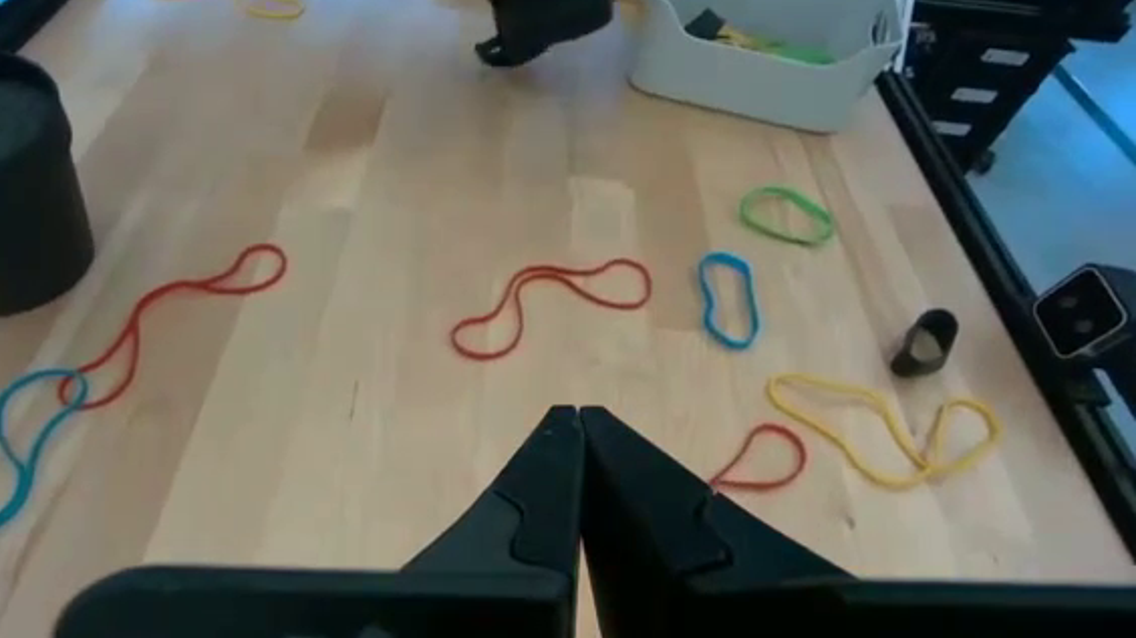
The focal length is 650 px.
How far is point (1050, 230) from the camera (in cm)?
177.4
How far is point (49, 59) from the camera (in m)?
0.50
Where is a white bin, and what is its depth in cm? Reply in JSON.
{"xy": [802, 1], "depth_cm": 56.8}
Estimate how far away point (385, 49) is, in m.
0.55
